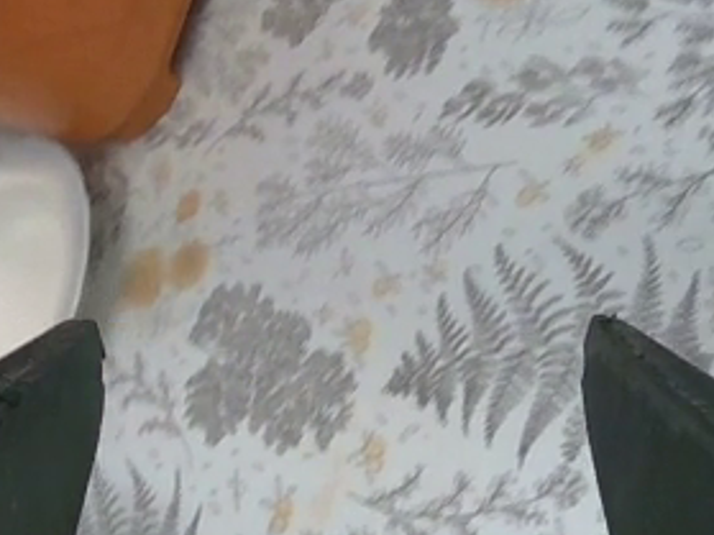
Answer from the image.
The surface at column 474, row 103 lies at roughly 502 mm from the camera.
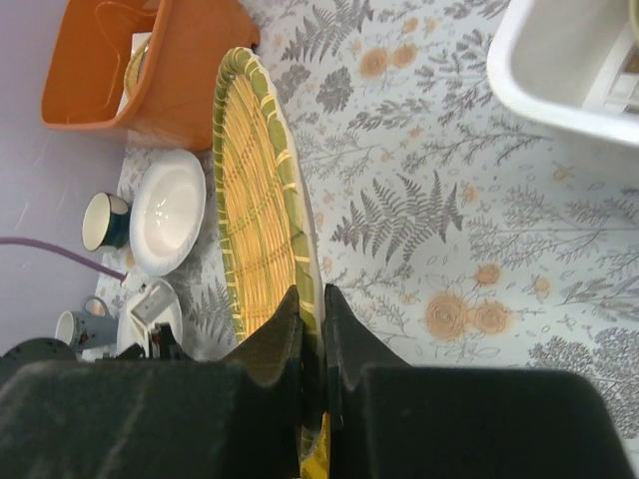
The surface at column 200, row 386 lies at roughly 33 mm from the camera.
